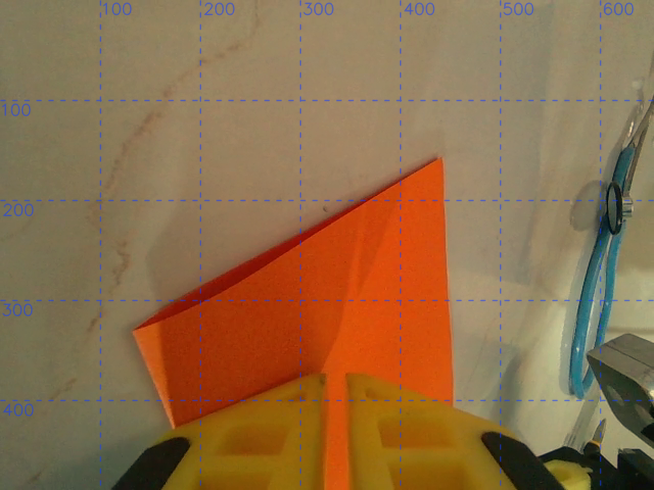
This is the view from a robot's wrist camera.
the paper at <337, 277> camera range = 96mm.
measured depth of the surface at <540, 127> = 189mm.
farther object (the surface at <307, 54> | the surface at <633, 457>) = The surface at <633, 457>.
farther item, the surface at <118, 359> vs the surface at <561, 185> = The surface at <561, 185>.
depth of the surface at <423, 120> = 113mm.
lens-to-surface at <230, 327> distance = 75mm.
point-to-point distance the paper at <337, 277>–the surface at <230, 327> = 30mm.
